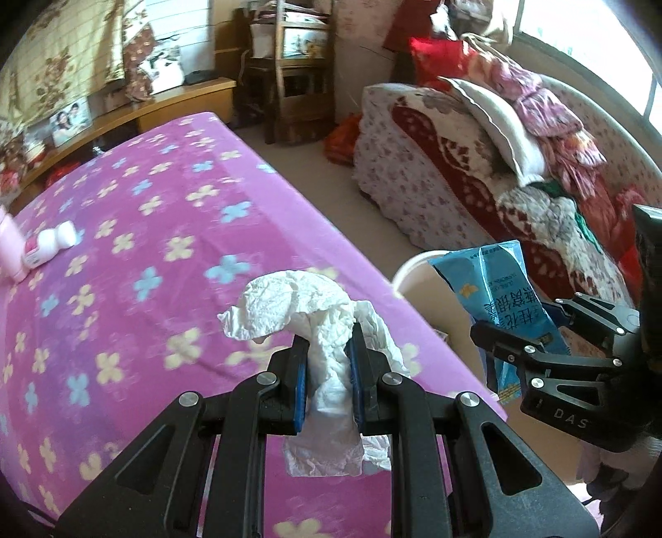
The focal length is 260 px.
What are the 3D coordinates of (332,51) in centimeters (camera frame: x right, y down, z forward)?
(2.7, -122.6, 103.5)

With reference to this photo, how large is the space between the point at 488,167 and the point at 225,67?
1557 mm

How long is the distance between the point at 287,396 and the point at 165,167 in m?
0.460

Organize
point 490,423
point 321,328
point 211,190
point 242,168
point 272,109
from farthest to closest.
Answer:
point 272,109 → point 242,168 → point 211,190 → point 321,328 → point 490,423

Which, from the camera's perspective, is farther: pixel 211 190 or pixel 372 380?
pixel 211 190

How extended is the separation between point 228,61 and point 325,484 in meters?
1.844

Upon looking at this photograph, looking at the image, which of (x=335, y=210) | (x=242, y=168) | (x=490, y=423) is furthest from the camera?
(x=335, y=210)

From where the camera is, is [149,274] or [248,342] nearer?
[248,342]

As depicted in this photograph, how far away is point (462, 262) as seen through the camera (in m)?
0.154

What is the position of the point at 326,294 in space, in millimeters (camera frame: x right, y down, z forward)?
(-1, 10, 110)

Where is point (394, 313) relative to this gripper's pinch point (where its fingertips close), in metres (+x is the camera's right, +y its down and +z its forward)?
(0.063, 0.006, 0.103)

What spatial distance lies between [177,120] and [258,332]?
27.65 inches

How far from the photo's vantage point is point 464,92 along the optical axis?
527 mm

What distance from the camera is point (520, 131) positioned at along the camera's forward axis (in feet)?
1.567

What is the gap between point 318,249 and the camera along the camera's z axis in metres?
0.274

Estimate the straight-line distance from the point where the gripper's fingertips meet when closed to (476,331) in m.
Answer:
0.095

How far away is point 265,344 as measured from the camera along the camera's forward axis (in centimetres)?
20.4

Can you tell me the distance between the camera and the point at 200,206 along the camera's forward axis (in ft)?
0.989

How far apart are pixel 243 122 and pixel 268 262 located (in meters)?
1.606

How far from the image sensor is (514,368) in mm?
128

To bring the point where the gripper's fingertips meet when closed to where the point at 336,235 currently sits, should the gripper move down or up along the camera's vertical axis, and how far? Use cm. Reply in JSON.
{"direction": "up", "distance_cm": 7.5}

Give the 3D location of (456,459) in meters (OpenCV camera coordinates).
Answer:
(0.036, 0.053, 0.049)

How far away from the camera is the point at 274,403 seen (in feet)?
0.224

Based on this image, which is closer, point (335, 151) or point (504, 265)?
point (504, 265)

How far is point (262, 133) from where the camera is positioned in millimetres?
1408

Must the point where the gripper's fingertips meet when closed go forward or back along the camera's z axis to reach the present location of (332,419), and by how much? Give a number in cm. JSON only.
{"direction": "back", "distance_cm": 5.3}

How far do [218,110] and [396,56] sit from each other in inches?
42.63
